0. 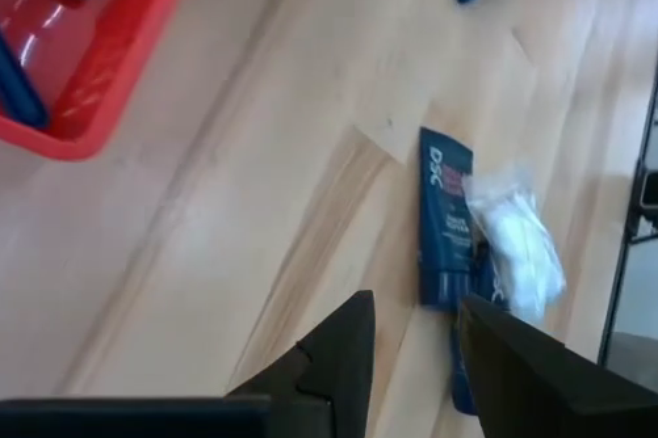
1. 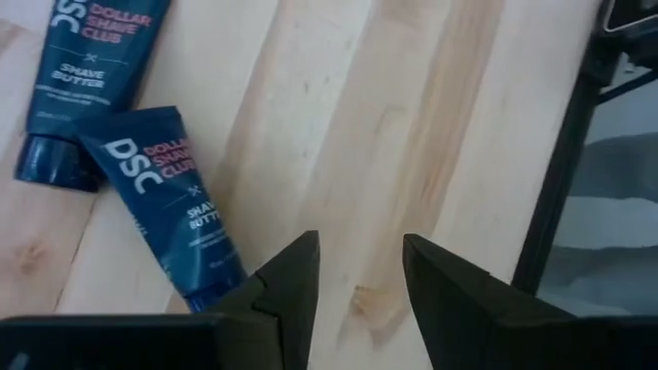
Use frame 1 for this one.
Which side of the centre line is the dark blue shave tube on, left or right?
left
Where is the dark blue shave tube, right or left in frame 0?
right
